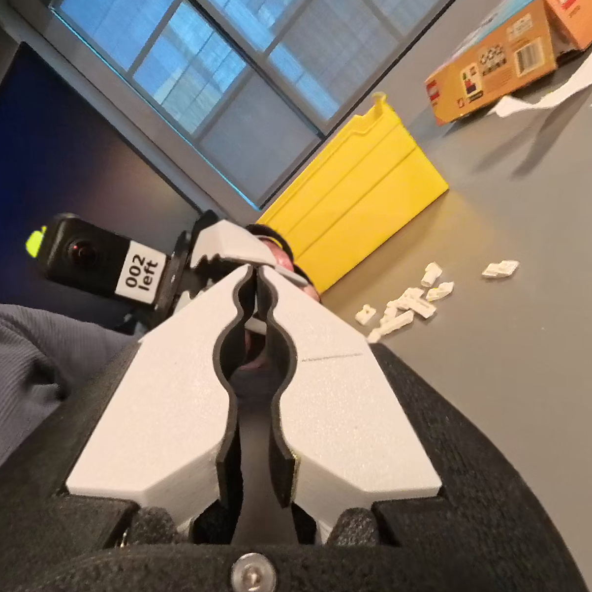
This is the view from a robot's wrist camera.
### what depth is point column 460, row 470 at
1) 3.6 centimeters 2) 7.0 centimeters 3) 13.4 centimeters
2) 7.0 centimeters

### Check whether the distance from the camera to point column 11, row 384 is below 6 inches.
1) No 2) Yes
1) No

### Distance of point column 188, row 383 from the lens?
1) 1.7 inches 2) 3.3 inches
2) 3.3 inches

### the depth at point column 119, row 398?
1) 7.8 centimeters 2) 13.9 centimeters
1) 7.8 centimeters

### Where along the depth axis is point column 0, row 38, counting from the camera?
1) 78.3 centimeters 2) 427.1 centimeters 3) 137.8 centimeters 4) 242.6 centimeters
4) 242.6 centimeters

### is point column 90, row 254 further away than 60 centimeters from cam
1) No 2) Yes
1) No

